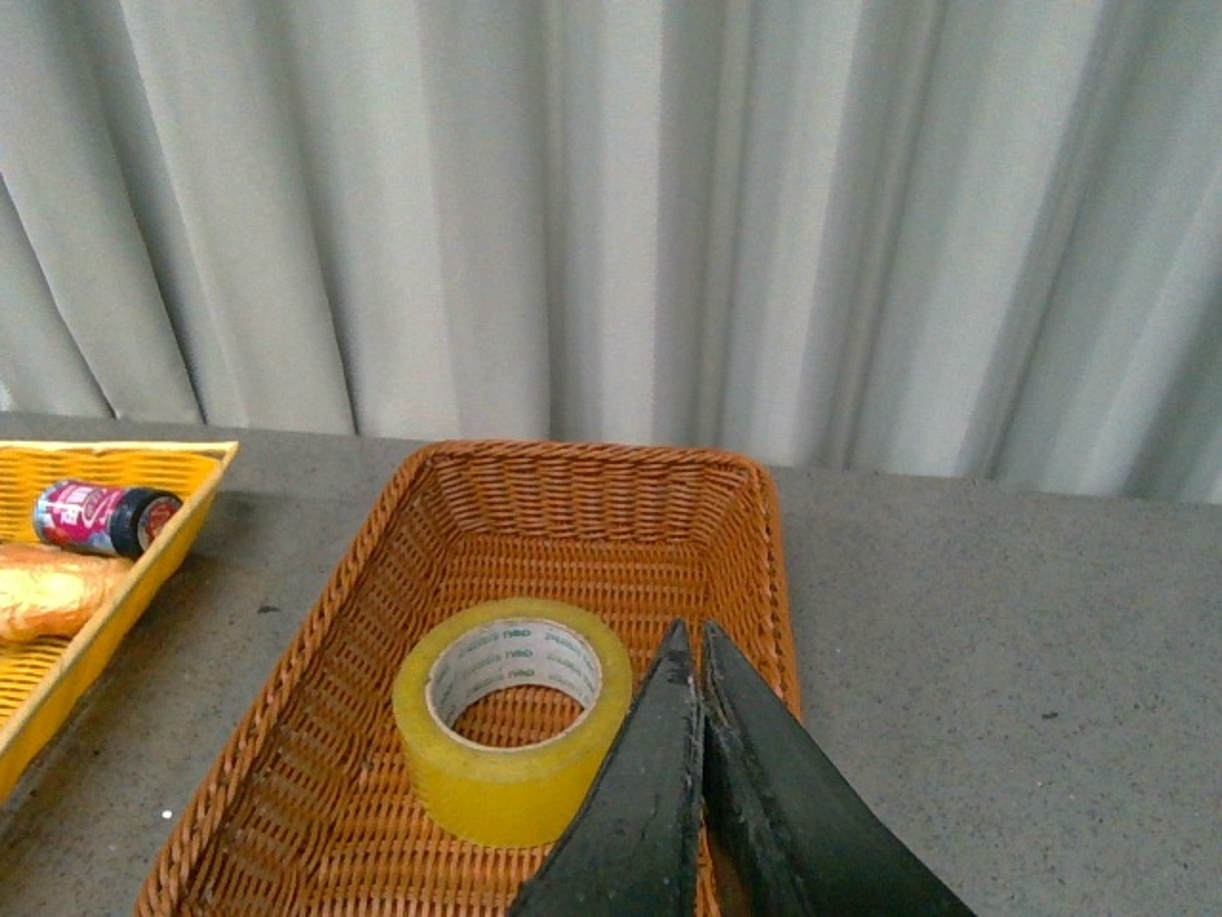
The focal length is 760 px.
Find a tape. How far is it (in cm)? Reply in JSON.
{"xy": [499, 797], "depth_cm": 31.6}
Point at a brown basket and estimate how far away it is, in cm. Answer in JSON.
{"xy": [308, 822], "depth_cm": 33.9}
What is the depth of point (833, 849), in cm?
6.2
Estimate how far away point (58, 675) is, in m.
0.374
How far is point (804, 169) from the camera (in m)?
0.526
